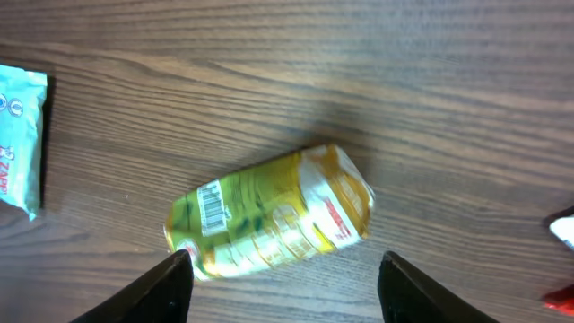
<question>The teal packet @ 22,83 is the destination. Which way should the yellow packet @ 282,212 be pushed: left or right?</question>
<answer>left</answer>
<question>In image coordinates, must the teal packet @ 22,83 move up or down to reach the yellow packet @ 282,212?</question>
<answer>down</answer>
